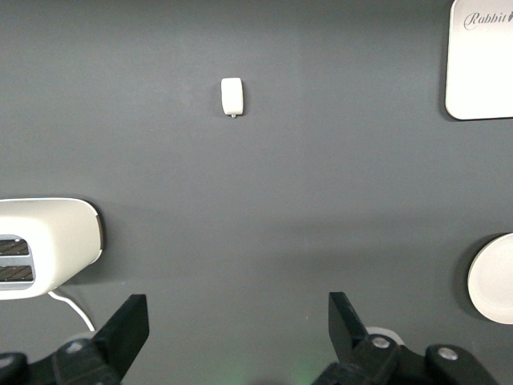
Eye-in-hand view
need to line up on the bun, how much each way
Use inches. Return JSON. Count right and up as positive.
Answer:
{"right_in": -1.4, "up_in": 7.9}
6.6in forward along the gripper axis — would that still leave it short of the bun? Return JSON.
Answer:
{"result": true}
